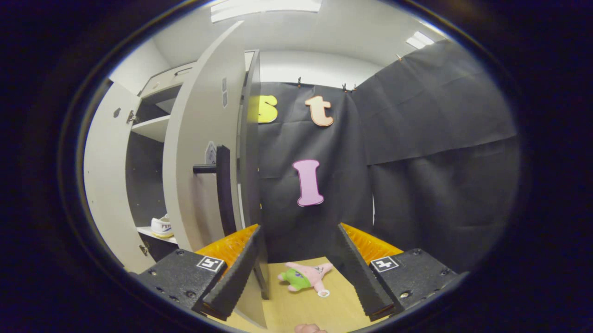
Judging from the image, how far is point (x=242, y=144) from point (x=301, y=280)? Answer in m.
Estimated: 0.628 metres.
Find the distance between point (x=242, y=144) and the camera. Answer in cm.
Maybe 33.8 centimetres.
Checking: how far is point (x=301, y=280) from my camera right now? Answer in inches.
Depth: 18.0 inches.
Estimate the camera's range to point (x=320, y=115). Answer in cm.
Maybe 94.8 centimetres.
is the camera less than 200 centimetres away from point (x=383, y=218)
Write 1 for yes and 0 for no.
1
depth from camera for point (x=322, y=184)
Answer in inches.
The depth is 35.4 inches.
